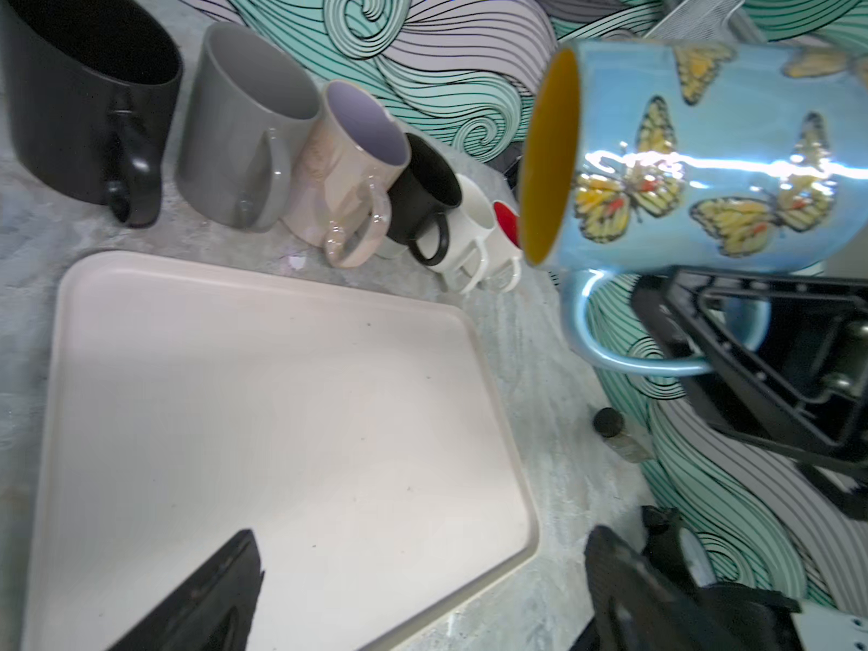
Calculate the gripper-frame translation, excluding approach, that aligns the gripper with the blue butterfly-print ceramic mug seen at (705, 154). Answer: Right 9.7 cm / up 8.3 cm
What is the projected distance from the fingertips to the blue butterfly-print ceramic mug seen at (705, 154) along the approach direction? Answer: About 7.4 cm
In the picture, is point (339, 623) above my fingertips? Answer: No
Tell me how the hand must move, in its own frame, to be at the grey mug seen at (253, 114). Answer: Left 11.1 cm / up 10.0 cm / forward 21.2 cm
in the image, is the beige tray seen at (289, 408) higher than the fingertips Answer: Yes
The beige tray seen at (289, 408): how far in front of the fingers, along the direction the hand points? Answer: About 16.3 cm
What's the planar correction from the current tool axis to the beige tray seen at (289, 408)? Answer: Left 10.1 cm / down 8.7 cm
